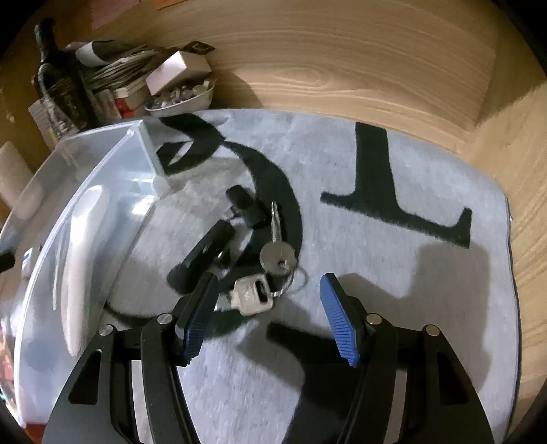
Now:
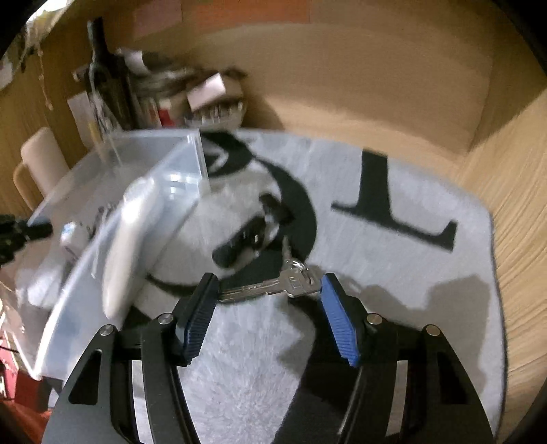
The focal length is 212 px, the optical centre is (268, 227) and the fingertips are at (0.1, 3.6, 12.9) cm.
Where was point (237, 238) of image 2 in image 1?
[195, 254]
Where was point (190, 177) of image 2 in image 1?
[143, 176]
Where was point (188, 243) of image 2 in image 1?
[143, 263]
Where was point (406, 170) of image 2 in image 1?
[411, 146]
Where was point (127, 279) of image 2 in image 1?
[81, 310]
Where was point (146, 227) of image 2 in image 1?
[96, 244]
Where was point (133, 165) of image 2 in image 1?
[88, 169]
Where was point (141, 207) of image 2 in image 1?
[88, 222]
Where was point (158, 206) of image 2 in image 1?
[109, 215]
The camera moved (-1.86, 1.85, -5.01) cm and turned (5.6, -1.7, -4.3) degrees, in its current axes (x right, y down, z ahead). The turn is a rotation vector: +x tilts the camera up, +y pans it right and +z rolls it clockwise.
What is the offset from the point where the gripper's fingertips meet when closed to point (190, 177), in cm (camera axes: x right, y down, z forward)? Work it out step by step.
In image 1: (143, 176)
Lens distortion: too large to triangulate
Estimated depth ~ 22.3 cm
Right of the camera ~ -8.7 cm
Down from the camera ~ -5.6 cm
Offset = (right, down, depth) - fingertips = (-8.7, -5.6, 22.3) - (0.1, 3.6, 12.9) = (-8.8, -9.2, 9.4) cm
Between the fingers? no
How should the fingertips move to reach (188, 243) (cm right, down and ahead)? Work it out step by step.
In image 1: (143, 263)
Lens distortion: too large to triangulate
Estimated depth ~ 19.4 cm
Right of the camera ~ -7.7 cm
Down from the camera ~ 1.6 cm
Offset = (right, down, depth) - fingertips = (-7.7, 1.6, 19.4) - (0.1, 3.6, 12.9) = (-7.8, -2.0, 6.5) cm
Between the fingers? no
